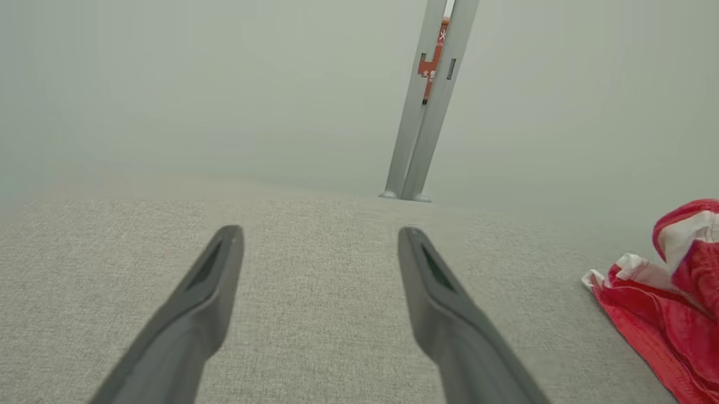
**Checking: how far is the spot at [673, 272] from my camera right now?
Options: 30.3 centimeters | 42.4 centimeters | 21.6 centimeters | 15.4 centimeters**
30.3 centimeters

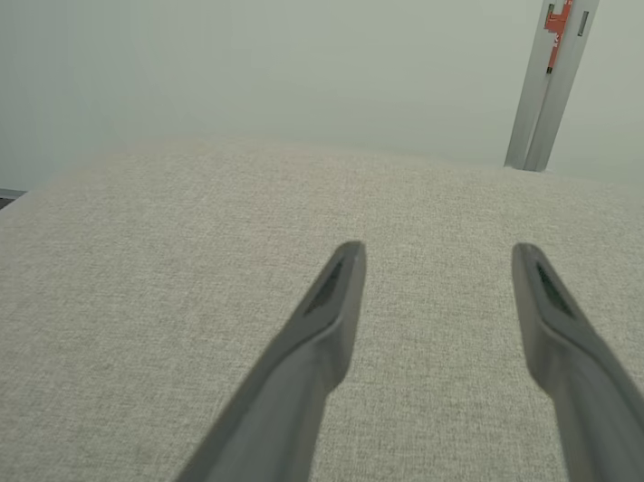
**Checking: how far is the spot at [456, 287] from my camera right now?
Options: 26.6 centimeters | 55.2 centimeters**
26.6 centimeters

